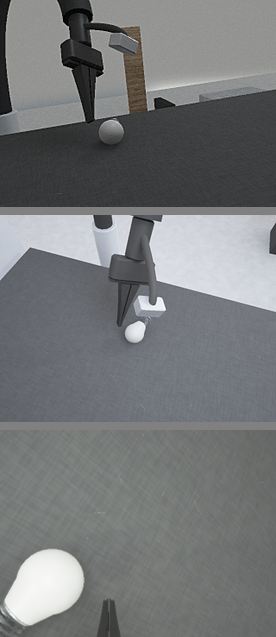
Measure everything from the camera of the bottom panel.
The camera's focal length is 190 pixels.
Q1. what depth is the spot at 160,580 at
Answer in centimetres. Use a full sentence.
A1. The spot at 160,580 is at a depth of 21.8 centimetres.

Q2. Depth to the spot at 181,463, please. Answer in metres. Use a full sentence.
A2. In this image, the depth of the spot at 181,463 is roughly 0.234 metres.

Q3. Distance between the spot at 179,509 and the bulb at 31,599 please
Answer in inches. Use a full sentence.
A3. Taking depth into account, the spot at 179,509 and the bulb at 31,599 are 7.0 inches apart.

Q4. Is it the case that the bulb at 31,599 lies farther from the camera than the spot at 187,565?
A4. No.

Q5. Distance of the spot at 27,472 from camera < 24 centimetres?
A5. Yes.

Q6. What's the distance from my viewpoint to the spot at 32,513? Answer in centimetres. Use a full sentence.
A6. The range from the camera to the spot at 32,513 is 15.0 centimetres.

